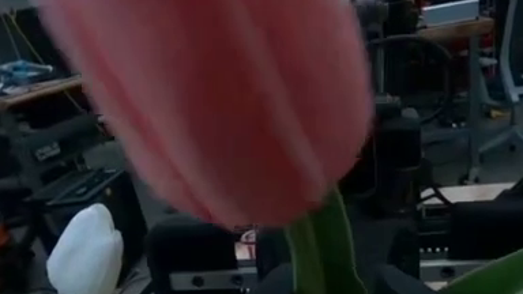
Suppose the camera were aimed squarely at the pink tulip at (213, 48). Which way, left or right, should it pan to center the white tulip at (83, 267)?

left

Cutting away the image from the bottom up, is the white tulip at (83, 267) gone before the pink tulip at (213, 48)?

yes

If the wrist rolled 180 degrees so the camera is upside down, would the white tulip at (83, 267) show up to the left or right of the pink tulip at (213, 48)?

right

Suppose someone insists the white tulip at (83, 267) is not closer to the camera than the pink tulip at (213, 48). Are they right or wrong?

right

